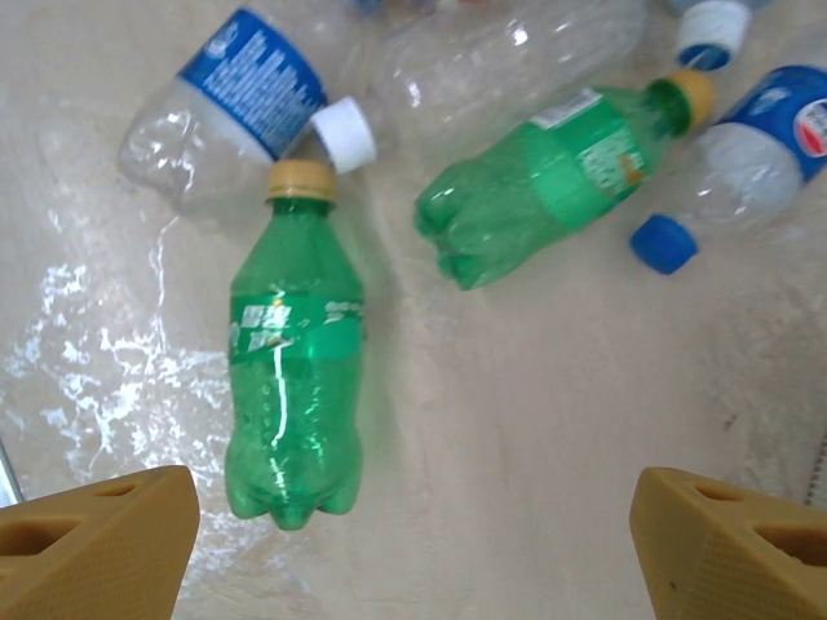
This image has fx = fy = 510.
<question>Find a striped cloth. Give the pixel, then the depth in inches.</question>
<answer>I don't see a striped cloth.</answer>
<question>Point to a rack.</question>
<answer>No rack in view, so I can't say.</answer>
